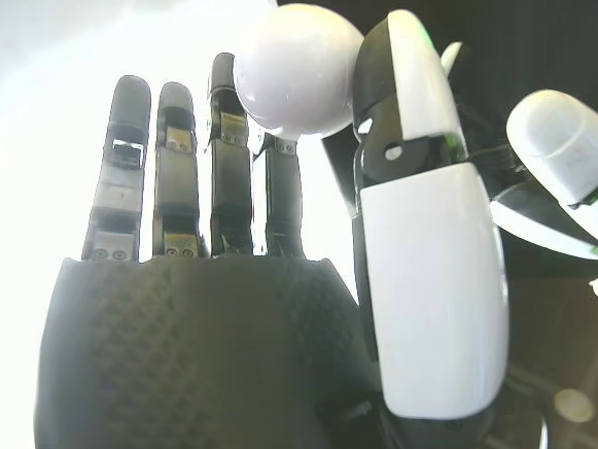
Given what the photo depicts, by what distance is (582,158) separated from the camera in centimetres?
12.7

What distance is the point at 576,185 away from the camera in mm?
133

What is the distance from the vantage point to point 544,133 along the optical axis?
0.125m

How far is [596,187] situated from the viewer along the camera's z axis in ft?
0.433
